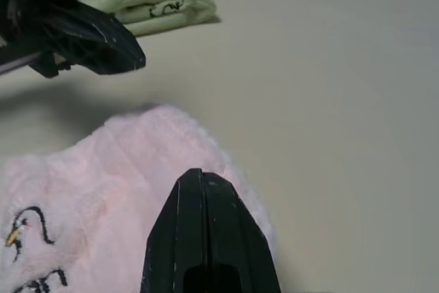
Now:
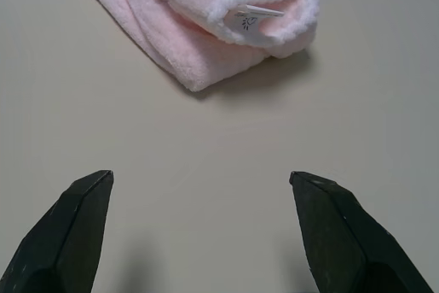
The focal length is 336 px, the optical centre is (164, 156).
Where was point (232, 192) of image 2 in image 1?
out of view
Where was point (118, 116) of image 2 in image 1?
out of view
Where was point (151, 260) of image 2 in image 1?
out of view
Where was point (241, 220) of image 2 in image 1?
out of view
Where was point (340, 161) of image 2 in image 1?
out of view
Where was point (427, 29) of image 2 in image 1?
[402, 154]
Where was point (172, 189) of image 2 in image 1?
out of view
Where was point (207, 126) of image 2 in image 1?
out of view
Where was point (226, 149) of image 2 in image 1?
out of view
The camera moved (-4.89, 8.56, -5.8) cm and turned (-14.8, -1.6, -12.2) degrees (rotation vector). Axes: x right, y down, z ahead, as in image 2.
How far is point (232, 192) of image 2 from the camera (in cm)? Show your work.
Same point in image 1: out of view, so can't triangulate
Depth by eye ≈ 18.0 cm
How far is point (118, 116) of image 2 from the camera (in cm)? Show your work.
Same point in image 1: out of view, so can't triangulate
Depth by eye ≈ 20.0 cm
